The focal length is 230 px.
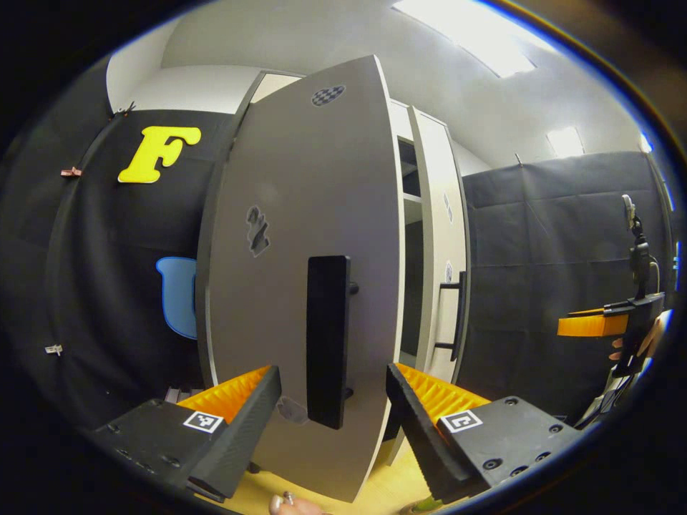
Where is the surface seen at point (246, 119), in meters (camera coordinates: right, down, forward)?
(-0.163, -0.272, 0.300)

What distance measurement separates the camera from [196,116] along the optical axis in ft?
2.06

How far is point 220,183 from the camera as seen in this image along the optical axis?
296 millimetres

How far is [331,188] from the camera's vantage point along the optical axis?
7.26 inches

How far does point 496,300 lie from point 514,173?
0.83m

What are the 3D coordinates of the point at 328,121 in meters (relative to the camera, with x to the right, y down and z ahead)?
(-0.014, -0.159, 0.196)

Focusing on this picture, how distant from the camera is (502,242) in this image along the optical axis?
1044 millimetres

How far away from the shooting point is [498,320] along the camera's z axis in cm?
99.9

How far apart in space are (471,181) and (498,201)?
229 millimetres

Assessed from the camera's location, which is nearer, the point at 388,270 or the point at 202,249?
the point at 388,270

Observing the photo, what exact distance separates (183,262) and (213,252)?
481 mm

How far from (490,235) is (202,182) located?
1.41 m

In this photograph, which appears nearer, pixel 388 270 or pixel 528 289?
pixel 388 270

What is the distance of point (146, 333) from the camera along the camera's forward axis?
513 millimetres

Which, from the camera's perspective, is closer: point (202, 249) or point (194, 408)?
point (194, 408)

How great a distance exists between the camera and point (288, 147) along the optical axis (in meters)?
0.22

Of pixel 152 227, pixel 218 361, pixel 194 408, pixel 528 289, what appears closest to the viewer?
pixel 194 408

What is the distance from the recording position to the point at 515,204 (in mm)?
985

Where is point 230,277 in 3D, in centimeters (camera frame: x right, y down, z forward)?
(-13.8, 2.7, 25.4)

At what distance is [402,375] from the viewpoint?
122 mm

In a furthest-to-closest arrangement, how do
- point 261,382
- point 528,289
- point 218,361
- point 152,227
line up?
1. point 528,289
2. point 152,227
3. point 218,361
4. point 261,382

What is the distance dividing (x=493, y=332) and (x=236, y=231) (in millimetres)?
1316

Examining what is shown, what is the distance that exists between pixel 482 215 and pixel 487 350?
2.876ft
